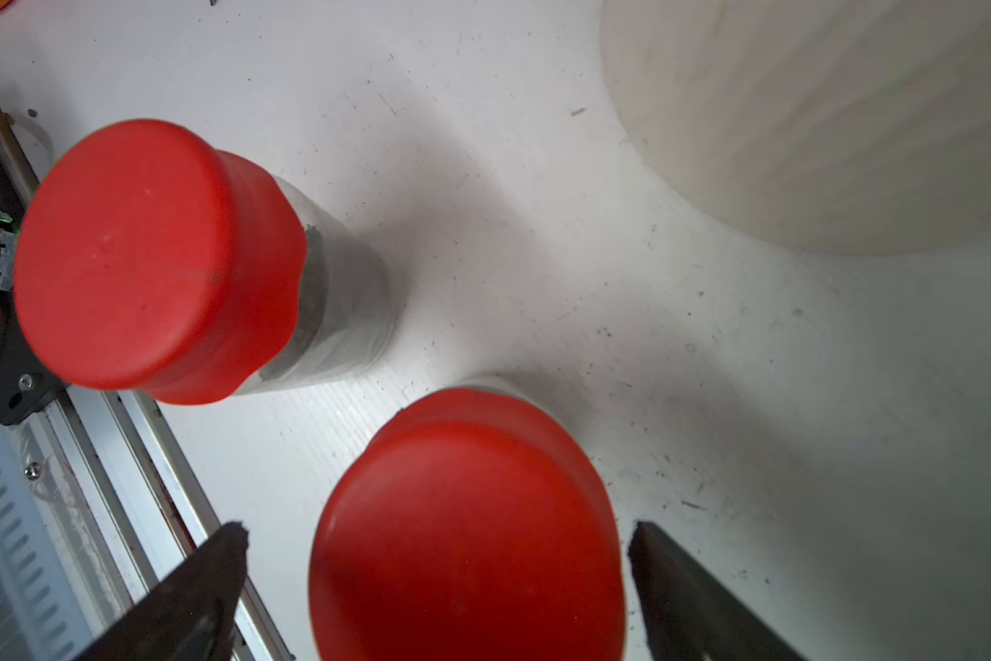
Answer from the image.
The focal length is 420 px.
Q: Would a coin placed midway between the red lid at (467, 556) and the jar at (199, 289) be on the left of the jar in the photo?
A: no
Q: For someone facing the camera, would it be right to tell them the jar is on their left compared to the red lid?
A: no
Q: Viewing this photo on a small screen that starts at the top and scrolls down, which of the jar or the red lid comes into view first?
A: the jar
